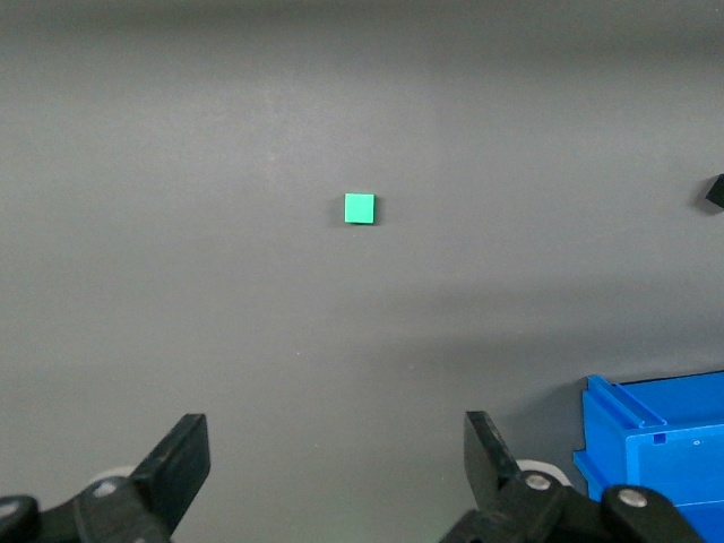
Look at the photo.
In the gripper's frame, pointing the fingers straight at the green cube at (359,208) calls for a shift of 0.2 centimeters to the right and 11.2 centimeters up.
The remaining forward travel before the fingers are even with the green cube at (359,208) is 39.4 centimeters.
